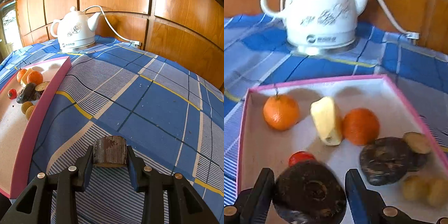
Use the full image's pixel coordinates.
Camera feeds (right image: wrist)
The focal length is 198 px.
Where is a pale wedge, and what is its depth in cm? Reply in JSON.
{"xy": [327, 121], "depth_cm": 19.3}
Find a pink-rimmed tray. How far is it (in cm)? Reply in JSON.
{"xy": [243, 141], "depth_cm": 18.5}
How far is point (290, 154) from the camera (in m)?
0.20
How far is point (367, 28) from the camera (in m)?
0.48
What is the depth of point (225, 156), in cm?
20.1
